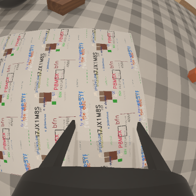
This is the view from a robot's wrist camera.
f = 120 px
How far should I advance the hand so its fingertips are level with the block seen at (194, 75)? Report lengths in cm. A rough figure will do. 8cm
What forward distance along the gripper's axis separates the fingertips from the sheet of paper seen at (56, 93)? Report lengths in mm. 25mm
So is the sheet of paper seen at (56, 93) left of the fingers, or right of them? left
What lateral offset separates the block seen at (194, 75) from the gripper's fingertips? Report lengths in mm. right 164mm
